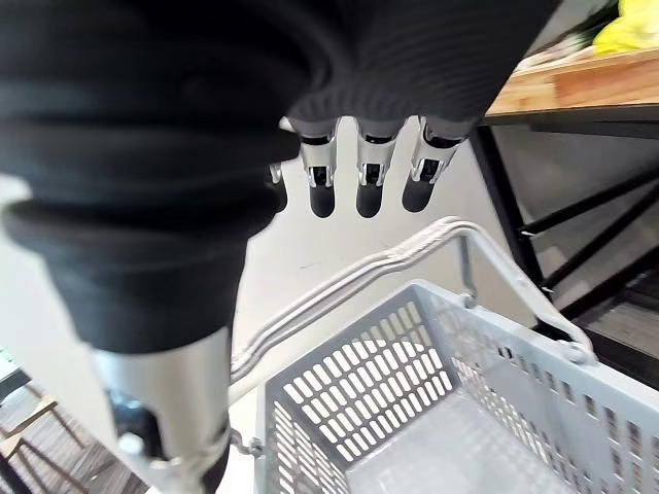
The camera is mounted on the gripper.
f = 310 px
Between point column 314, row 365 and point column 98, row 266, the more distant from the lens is point column 314, row 365.
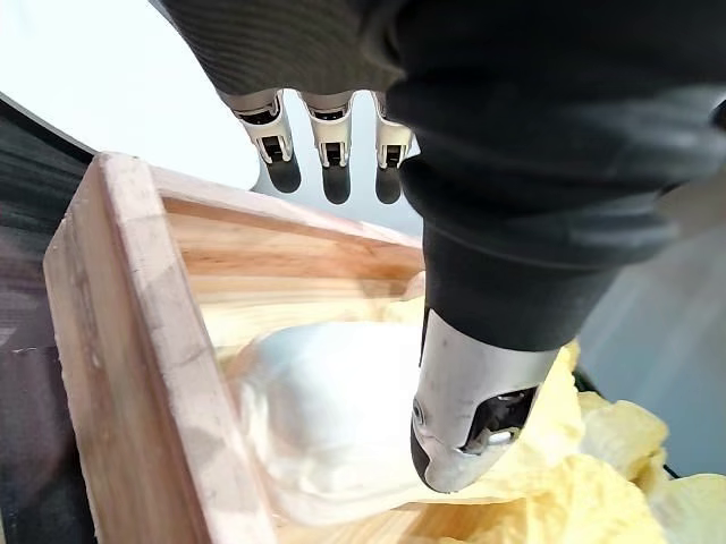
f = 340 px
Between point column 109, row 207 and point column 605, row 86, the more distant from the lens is point column 109, row 207.
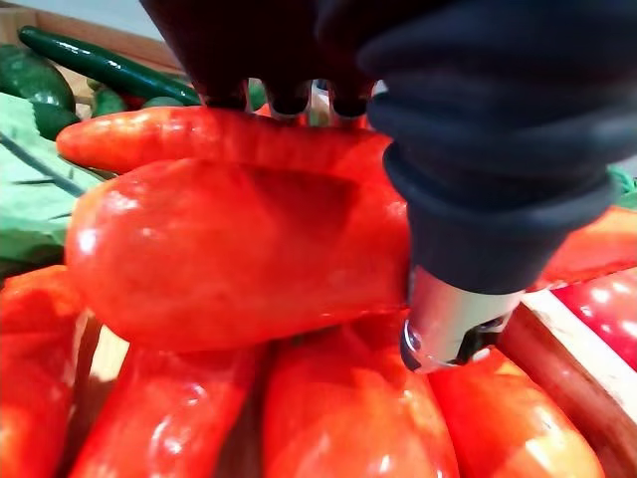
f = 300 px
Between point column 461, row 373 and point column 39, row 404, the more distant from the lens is point column 461, row 373.
